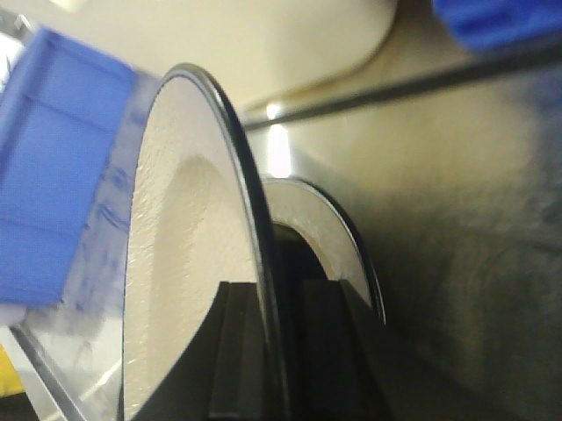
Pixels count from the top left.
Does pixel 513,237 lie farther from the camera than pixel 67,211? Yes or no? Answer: no
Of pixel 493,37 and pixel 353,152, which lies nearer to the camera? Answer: pixel 493,37
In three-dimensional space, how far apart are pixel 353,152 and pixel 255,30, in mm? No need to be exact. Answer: 112 mm
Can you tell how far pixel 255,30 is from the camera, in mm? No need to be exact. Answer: 309 mm
